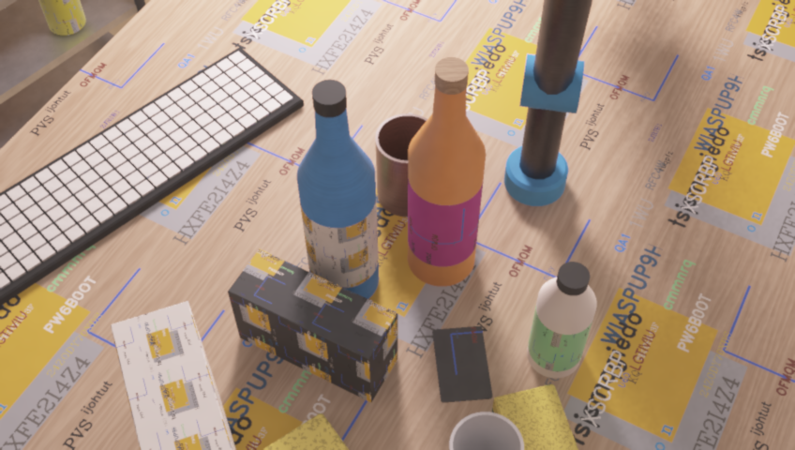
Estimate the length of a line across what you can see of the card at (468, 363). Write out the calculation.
Actual size ≈ 5.2 cm
Opposite edges: (437, 367), (486, 361)
Size in the image = √((486 − 437)² + (367 − 361)²) = 49 px
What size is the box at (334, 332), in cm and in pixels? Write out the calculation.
Actual size ≈ 18.5 cm
Opposite edges: (234, 283), (395, 363)
Size in the image = √((395 − 234)² + (363 − 283)²) = 180 px
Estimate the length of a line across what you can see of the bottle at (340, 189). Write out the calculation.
Actual size ≈ 7.4 cm
Opposite edges: (298, 191), (375, 188)
Size in the image = √((375 − 298)² + (191 − 188)²) = 77 px
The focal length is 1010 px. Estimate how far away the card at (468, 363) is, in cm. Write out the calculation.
Depth = focal length × actual size ÷ size in the image = 1010 × 5.2 ÷ 49 = 107.2 cm
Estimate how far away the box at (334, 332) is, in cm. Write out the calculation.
Depth = focal length × actual size ÷ size in the image = 1010 × 18.5 ÷ 180 = 103.8 cm
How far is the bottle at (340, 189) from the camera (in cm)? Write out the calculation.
Depth = focal length × actual size ÷ size in the image = 1010 × 7.4 ÷ 77 = 97.1 cm
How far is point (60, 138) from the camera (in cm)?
124.1
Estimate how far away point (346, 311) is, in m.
0.98
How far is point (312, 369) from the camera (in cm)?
104.2
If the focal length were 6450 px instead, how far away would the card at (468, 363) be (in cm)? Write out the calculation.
Depth = focal length × actual size ÷ size in the image = 6450 × 5.2 ÷ 49 = 684.5 cm
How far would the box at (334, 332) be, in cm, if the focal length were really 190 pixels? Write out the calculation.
Depth = focal length × actual size ÷ size in the image = 190 × 18.5 ÷ 180 = 19.5 cm
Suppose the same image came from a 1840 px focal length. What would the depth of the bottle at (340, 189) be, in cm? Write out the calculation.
Depth = focal length × actual size ÷ size in the image = 1840 × 7.4 ÷ 77 = 176.8 cm
